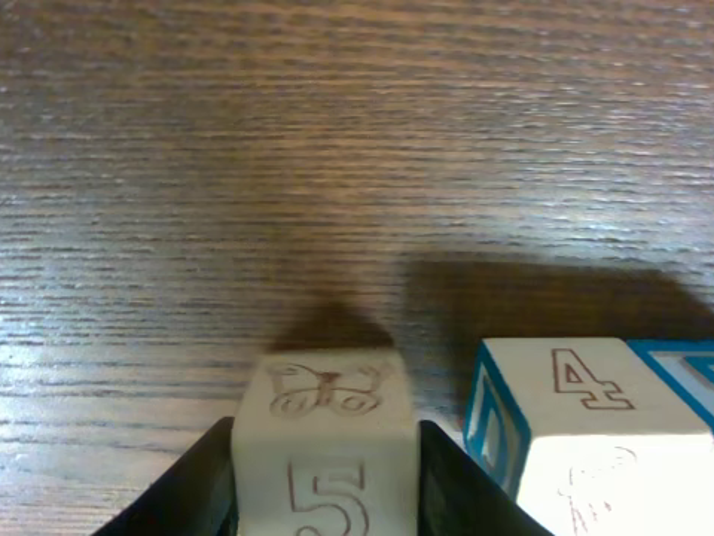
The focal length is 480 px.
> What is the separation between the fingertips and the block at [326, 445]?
Around 0.019 m to the block at [326, 445].
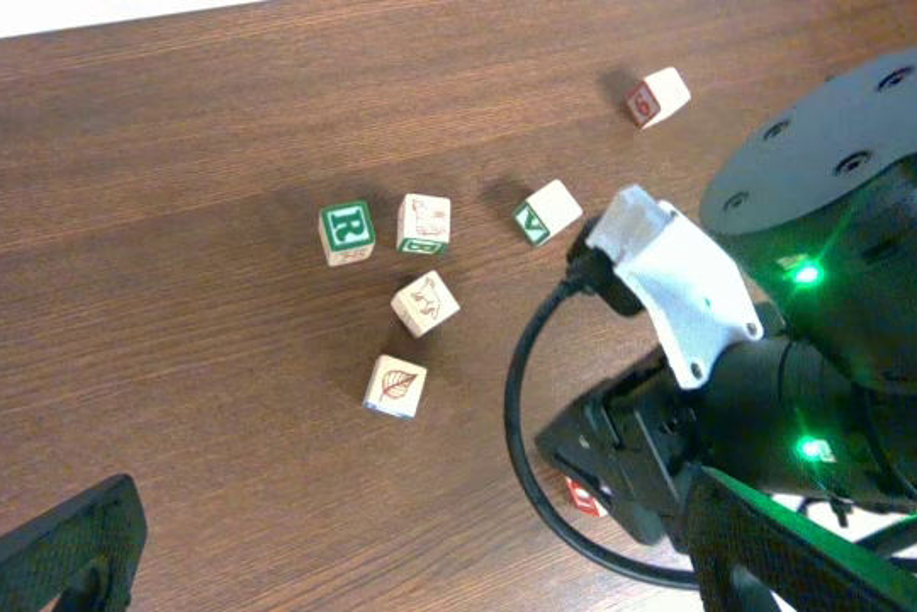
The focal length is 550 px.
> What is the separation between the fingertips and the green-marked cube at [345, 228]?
Around 0.270 m to the green-marked cube at [345, 228].
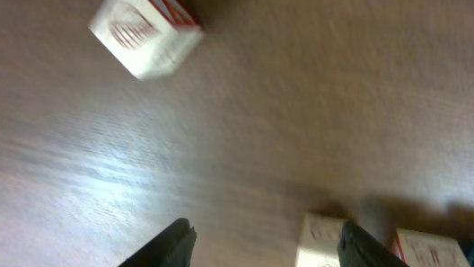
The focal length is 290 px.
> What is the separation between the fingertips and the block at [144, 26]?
Around 0.096 m to the block at [144, 26].
